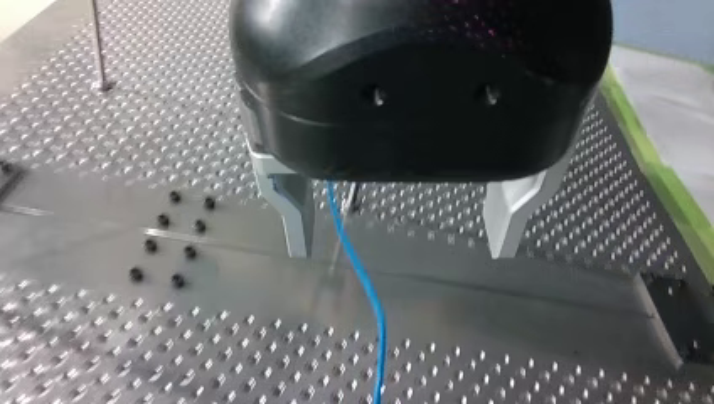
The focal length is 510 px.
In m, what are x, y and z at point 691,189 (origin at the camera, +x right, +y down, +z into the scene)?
(0.415, -0.036, 0.649)

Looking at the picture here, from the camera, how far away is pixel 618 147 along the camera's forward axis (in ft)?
2.272

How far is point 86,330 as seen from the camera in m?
0.346

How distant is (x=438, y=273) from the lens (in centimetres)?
45.2

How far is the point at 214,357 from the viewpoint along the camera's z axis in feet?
1.147

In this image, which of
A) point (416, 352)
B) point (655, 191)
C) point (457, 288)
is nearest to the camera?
point (416, 352)

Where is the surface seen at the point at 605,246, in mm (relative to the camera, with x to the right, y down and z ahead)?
(250, 30, 528)

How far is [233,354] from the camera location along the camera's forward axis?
1.164 ft

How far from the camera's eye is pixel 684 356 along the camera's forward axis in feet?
1.412

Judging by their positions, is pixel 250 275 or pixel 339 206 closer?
pixel 250 275

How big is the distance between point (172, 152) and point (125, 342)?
0.215 m

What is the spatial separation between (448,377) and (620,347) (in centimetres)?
16.3

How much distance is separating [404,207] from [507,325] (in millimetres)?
152

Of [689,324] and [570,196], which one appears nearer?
[689,324]

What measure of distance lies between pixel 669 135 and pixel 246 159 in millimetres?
618

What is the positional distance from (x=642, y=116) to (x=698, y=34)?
1.323 ft

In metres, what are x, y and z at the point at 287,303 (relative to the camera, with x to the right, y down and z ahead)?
(-0.058, 0.067, 0.395)

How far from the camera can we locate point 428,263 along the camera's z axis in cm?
45.9

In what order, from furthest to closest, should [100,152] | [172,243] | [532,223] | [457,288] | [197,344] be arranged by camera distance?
[532,223]
[100,152]
[457,288]
[172,243]
[197,344]

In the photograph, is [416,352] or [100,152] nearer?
[416,352]

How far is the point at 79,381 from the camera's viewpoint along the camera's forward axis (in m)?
0.320

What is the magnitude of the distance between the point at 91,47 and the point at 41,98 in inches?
4.72

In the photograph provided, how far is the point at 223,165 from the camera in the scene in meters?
0.500
